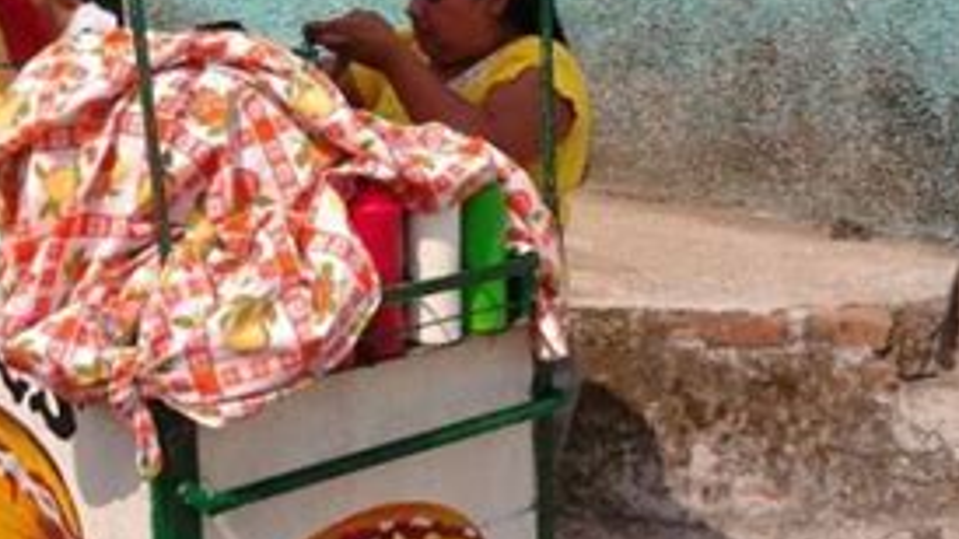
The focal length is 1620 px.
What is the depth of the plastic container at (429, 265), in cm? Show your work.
Endpoints: (433, 210), (436, 346)
True size ≈ 19.0 cm
Apparent size = √((436 − 433)² + (346 − 210)²) = 136 px
Depth = focal length × true size / apparent size = 1620 × 19.0 / 136 = 226.3 cm
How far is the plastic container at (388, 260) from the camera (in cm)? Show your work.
Endpoints: (376, 185), (382, 361)
True size ≈ 24.2 cm
Apparent size = √((382 − 376)² + (361 − 185)²) = 176 px
Depth = focal length × true size / apparent size = 1620 × 24.2 / 176 = 222.8 cm
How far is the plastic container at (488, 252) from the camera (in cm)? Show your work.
Endpoints: (484, 189), (488, 335)
True size ≈ 21.0 cm
Apparent size = √((488 − 484)² + (335 − 189)²) = 146 px
Depth = focal length × true size / apparent size = 1620 × 21.0 / 146 = 233.0 cm
